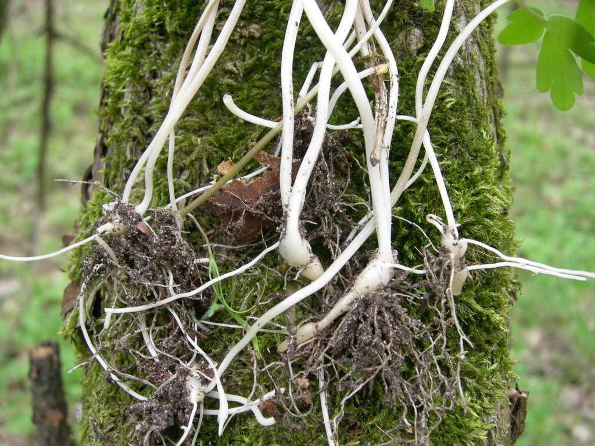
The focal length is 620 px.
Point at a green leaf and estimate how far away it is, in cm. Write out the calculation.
Location: (558, 73)
Opposite edges: (547, 32), (568, 108)
Size in the image = sqrt((568 - 547)**2 + (108 - 32)**2) = 79 px
Real size ~ 2.2 cm
Distance from the camera = focal length * real size / size in the image = 620 * 2.2 / 79 = 17.3 cm
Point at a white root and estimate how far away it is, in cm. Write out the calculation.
Location: (346, 302)
Opposite edges: (279, 351), (391, 263)
Size in the image = sqrt((391 - 279)**2 + (351 - 263)**2) = 142 px
Real size ~ 3.7 cm
Distance from the camera = focal length * real size / size in the image = 620 * 3.7 / 142 = 16.2 cm
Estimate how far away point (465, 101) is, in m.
0.178
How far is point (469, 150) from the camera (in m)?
0.178
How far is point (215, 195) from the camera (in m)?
0.173
